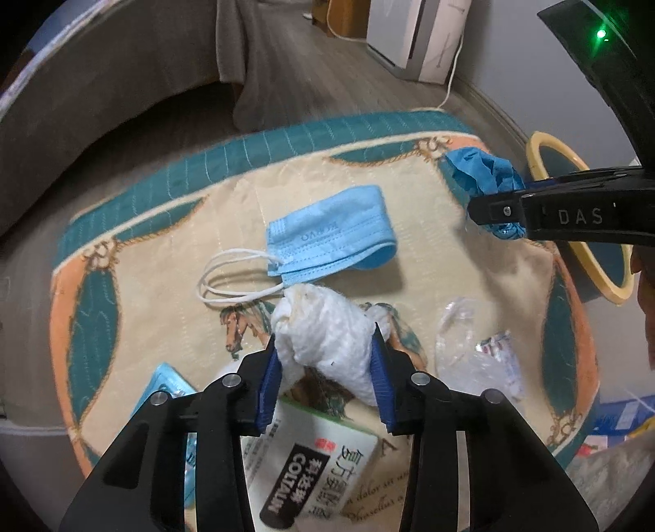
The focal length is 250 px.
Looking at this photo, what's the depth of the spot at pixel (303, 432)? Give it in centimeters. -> 11.0 centimetres
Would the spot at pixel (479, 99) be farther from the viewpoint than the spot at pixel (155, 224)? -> yep
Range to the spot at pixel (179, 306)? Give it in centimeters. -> 15.1 centimetres
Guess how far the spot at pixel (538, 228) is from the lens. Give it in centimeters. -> 7.6 centimetres
